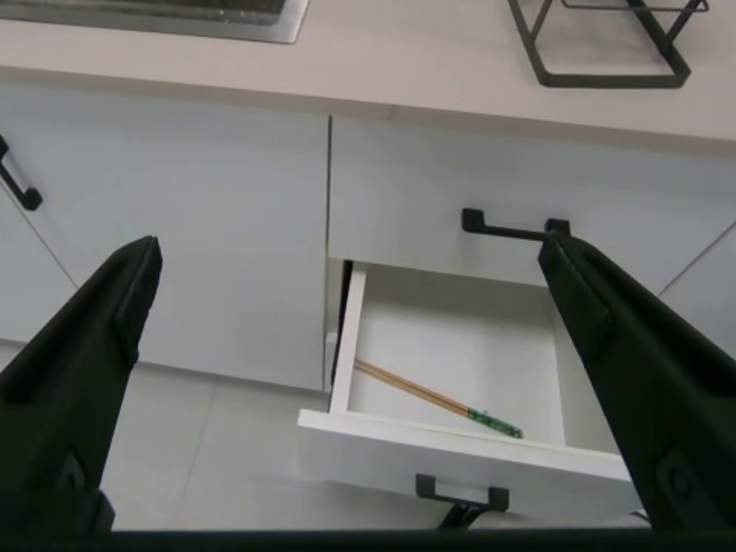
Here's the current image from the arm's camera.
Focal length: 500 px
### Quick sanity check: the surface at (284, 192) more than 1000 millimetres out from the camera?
no

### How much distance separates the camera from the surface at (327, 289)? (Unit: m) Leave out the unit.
0.632

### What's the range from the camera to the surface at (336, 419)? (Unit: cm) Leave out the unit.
47.8

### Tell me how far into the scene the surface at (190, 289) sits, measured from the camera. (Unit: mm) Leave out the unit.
657

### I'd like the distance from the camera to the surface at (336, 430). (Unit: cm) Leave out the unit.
47.1

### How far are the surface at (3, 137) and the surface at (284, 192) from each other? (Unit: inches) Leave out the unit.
11.3

